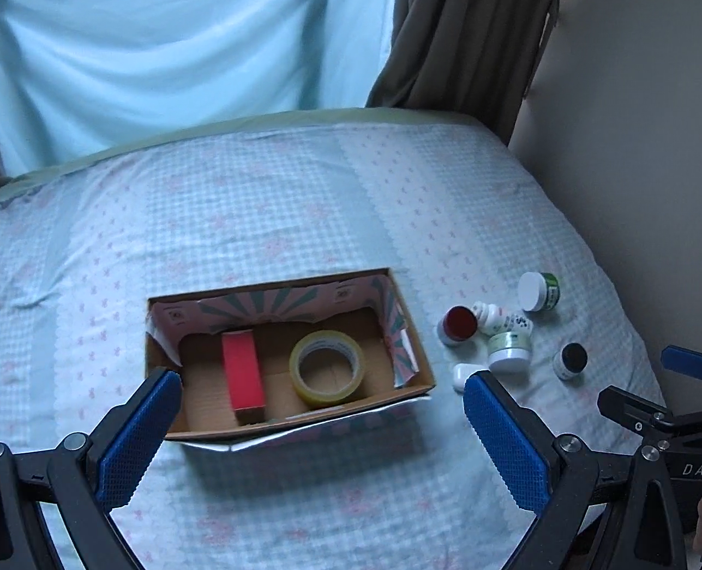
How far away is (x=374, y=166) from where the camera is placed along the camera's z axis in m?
0.678

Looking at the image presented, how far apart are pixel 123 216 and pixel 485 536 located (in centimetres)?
80.1

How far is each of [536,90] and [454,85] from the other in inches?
10.91

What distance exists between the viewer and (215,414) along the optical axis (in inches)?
15.13

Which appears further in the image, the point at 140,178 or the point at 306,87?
the point at 306,87

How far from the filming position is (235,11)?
0.626 m

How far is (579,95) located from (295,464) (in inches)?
42.66

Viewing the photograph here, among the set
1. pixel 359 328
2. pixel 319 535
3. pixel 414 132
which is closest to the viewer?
pixel 319 535

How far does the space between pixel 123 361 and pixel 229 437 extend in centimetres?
22.3

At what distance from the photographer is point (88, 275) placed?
44.8 centimetres

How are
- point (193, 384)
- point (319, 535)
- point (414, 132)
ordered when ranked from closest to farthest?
point (319, 535) → point (193, 384) → point (414, 132)

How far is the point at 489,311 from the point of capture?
49.4 centimetres

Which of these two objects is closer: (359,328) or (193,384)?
(193,384)

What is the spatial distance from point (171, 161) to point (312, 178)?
0.312 m

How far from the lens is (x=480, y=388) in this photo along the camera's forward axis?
10.3 centimetres

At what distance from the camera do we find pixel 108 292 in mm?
442

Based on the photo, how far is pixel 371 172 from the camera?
0.667m

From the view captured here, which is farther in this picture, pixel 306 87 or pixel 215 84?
pixel 306 87

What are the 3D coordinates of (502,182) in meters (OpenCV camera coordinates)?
(0.367, -0.242, 0.726)

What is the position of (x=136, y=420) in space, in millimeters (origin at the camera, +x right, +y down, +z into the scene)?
(-60, 39, 76)

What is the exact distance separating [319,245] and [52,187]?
0.656 meters

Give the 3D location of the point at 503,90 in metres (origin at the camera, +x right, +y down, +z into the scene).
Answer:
(0.495, -0.607, 0.857)

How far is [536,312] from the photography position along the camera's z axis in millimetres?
547
